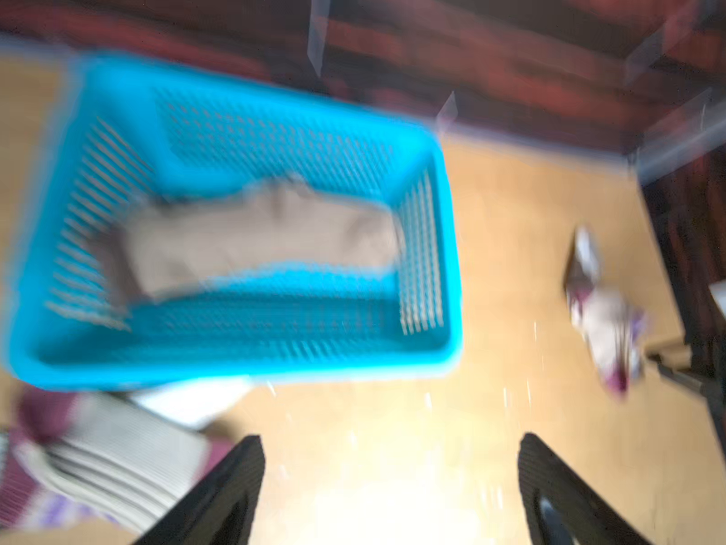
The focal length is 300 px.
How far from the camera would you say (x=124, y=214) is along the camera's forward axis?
0.985 ft

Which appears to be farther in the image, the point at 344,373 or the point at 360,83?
the point at 360,83

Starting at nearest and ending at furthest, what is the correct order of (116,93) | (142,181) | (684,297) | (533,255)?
(116,93) < (142,181) < (533,255) < (684,297)

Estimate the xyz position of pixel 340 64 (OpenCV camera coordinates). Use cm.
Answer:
(-2.9, -26.8, 42.2)

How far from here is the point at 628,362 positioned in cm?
47.4

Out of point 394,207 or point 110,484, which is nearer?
point 110,484

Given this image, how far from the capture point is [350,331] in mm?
377

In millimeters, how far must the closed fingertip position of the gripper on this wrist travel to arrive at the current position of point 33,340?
262

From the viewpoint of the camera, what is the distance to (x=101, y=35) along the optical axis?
37.4cm

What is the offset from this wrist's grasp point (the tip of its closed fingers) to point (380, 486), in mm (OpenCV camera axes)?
(16, 178, 251)

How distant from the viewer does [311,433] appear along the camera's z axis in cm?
34.2

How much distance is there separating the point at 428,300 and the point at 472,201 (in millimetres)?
238

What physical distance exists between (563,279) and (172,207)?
1.913ft

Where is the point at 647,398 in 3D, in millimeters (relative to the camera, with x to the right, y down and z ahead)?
(486, 200, 492)

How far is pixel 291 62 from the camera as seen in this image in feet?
1.361

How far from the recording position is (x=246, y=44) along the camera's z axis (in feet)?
1.283

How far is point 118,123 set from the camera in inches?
11.61

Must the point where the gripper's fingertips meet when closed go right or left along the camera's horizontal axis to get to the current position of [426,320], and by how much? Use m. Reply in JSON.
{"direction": "right", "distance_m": 0.067}

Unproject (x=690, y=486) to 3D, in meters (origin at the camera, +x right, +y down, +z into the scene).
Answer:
(0.539, 0.328, 0.468)

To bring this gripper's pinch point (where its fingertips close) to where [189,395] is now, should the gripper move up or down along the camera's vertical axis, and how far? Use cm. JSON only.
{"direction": "down", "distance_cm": 6.3}

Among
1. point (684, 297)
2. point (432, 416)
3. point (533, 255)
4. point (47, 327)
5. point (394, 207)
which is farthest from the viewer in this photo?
point (684, 297)

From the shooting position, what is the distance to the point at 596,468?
429 mm

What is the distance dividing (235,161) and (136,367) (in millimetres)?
236

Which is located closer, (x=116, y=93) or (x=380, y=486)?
(x=116, y=93)

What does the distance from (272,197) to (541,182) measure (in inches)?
19.43

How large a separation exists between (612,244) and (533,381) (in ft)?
1.113
